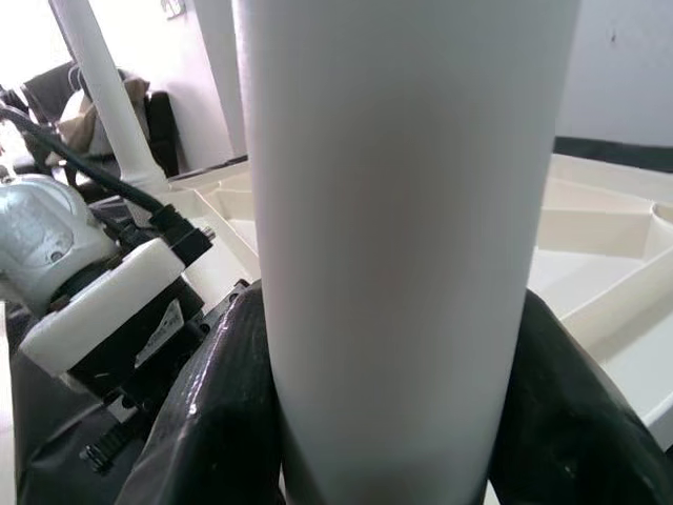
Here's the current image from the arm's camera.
Straight-line distance, the leg located at (405, 210) to the surface at (46, 347): 12.4 centimeters.
The direct distance between the surface at (149, 280) and the surface at (654, 325) works out to 26.1 centimeters.
Of the surface at (637, 246) and the leg located at (405, 210), the one in front from the camera's view is the leg located at (405, 210).
The direct distance between the surface at (637, 246) and the surface at (455, 102) works out to 30.7 centimeters.
From the surface at (141, 258) to the surface at (22, 281) it is 8.8 centimeters.
The distance between the camera and the surface at (141, 258) comes out to 13.9 centimeters.
